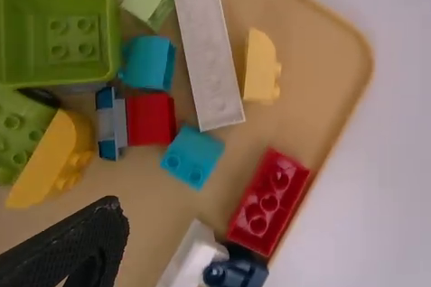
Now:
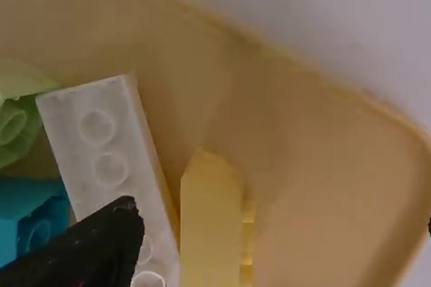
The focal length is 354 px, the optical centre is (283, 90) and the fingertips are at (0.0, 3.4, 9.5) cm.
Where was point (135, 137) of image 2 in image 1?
[220, 22]
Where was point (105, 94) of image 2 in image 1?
out of view
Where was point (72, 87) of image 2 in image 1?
out of view
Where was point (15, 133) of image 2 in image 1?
[163, 9]
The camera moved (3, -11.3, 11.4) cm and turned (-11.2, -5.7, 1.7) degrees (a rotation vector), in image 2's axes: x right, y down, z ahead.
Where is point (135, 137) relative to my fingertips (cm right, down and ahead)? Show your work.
Same point in image 1: (220, 22)
Lens distortion: small
Without the rotation = (220, 22) rotated by (11.2, 5.7, -1.7) degrees = (250, -51)
Shift in y = -51 - 137 = -188 px
Pixels from centre = -51 - 90 = -141 px
Depth = (focal length * move down - pixels from centre * move ahead) / shift = (354 * (-11.3) - (-141) * 11.4) / (-188) = (-4000.2 - (-1607.4)) / (-188) = -2392.8 / (-188) = 12.7 cm
Right of the camera = (x - centre x) * depth / focal length = (135 - 283) * 12.7 / 354 = -5.3 cm
Down from the camera = (y - centre y) * depth / focal length = (137 - 90) * 12.7 / 354 = 1.7 cm
Offset = (right, down, depth) - fingertips = (-5.3, 1.7, 12.7) - (0.0, 3.4, 9.5) = (-5.3, -1.7, 3.2) cm
If I closed now, would that point be between the fingertips? no
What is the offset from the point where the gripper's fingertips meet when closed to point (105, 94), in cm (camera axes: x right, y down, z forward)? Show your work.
Same point in image 1: out of view, so can't triangulate
Depth by eye ≈ 12.4 cm
Right of the camera = (x - centre x) * depth / focal length = (105 - 283) * 12.4 / 354 = -6.2 cm
Down from the camera = (y - centre y) * depth / focal length = (94 - 90) * 12.4 / 354 = 0.1 cm
Offset = (right, down, depth) - fingertips = (-6.2, 0.1, 12.4) - (0.0, 3.4, 9.5) = (-6.2, -3.3, 2.9) cm
If I closed now, would that point be between the fingertips? no
